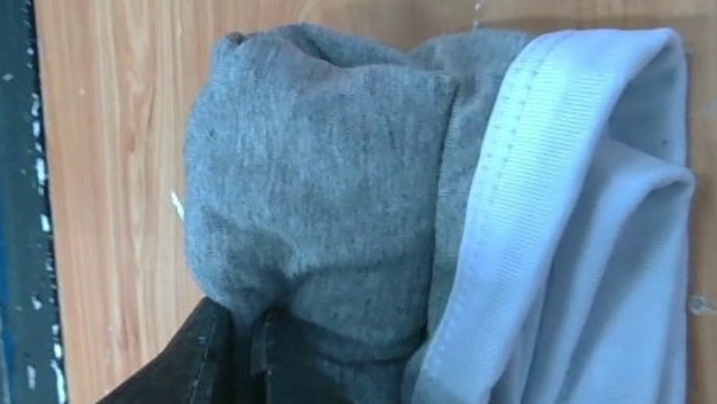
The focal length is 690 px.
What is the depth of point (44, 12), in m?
0.279
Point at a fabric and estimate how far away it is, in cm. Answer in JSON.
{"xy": [343, 188], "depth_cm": 11.7}
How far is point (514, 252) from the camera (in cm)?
10.2
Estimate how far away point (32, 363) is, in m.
0.338
